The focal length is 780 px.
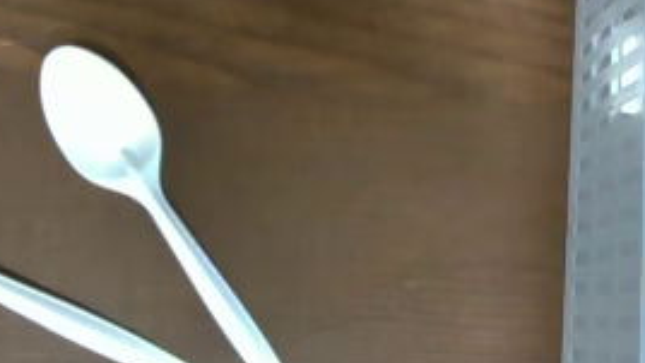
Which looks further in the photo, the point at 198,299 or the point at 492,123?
the point at 492,123

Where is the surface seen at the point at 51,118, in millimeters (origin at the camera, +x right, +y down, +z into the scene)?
(-108, -25, 317)

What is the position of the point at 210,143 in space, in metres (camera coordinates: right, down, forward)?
(-0.046, -0.016, 0.329)

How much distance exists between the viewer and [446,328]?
33.0cm

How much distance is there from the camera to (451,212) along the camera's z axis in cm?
34.0

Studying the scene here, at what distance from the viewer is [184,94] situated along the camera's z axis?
33.0 centimetres

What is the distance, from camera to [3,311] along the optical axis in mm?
305

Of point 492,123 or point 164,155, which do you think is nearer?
point 164,155

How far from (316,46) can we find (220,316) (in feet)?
0.401

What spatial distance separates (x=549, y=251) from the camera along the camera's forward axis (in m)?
0.344

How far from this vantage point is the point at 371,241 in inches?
13.06

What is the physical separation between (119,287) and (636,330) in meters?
0.194

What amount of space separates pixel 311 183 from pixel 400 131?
0.152 ft

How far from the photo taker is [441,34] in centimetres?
35.4

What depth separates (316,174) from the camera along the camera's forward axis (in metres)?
0.333

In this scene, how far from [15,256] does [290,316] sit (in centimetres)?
11.0

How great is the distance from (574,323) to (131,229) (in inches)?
7.34

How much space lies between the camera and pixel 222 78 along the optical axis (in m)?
0.334

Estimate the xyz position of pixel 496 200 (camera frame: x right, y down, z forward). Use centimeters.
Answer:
(7.8, 0.8, 34.4)

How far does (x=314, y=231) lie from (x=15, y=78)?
13.7cm
